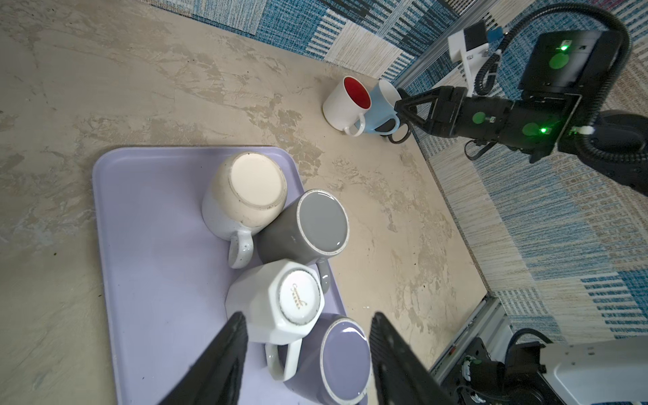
Operator: If the camera rolled a full turn around its lens axis, which side of the image would the lilac tray at x=169, y=276 be on, right or left?
(1) left (2) right
Robot: (1)
Operator: Could the gripper sweep through the whole left half of the photo and hit the part of the lilac tray at x=169, y=276?
(1) no (2) yes
Robot: (2)
